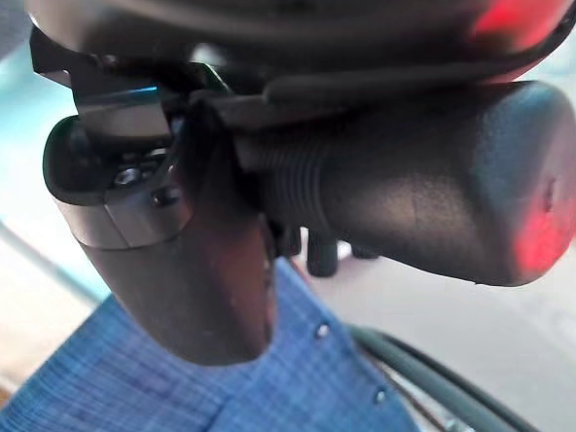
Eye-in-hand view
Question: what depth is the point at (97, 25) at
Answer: About 46 mm from the camera.

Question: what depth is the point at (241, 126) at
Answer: About 66 mm from the camera.

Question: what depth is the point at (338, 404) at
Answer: About 189 mm from the camera.

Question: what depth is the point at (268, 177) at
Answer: About 67 mm from the camera.

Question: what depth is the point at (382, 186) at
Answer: About 53 mm from the camera.

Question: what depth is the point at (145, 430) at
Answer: About 122 mm from the camera.

